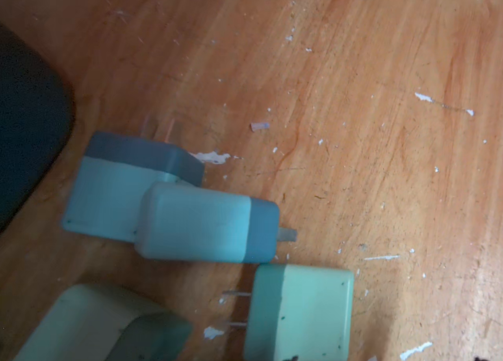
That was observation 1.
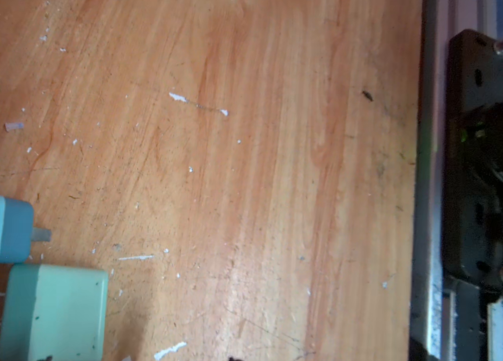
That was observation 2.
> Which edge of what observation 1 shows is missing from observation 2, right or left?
Left
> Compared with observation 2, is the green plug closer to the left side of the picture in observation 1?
No
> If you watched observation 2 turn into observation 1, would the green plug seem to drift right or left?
Right
